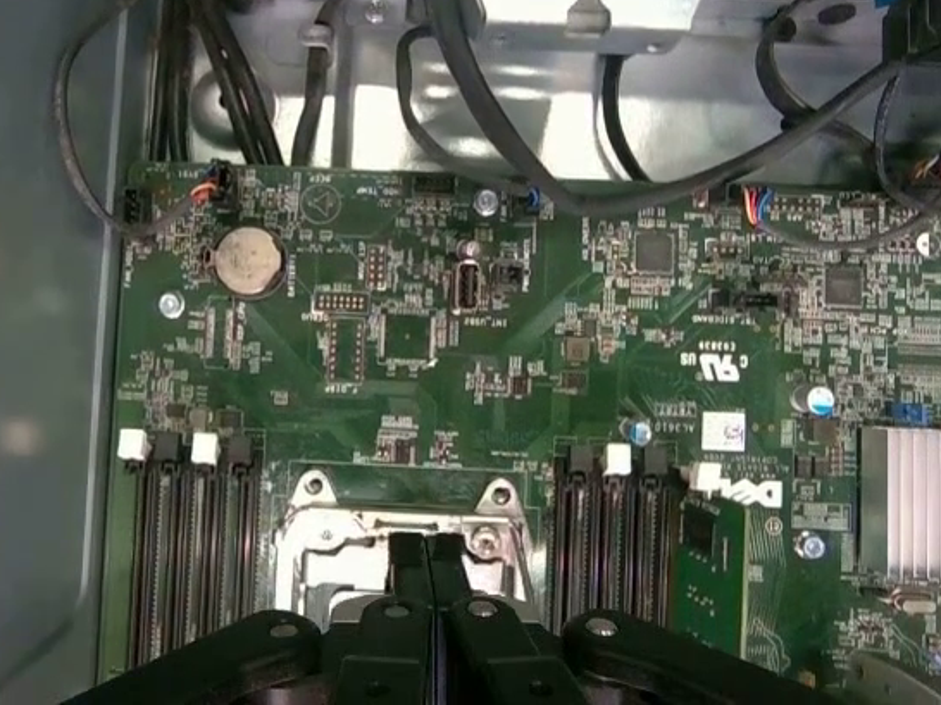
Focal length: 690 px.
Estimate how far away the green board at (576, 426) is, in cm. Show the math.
True size ≈ 22.6 cm
Edges: (113, 421), (872, 430)
Apparent size = √((872 − 113)² + (430 − 421)²) = 759 px
Distance = focal length × true size ÷ apparent size = 690 × 22.6 ÷ 759 = 20.5 cm
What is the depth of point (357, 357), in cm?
20.7
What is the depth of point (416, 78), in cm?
22.5
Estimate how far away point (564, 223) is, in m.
0.209
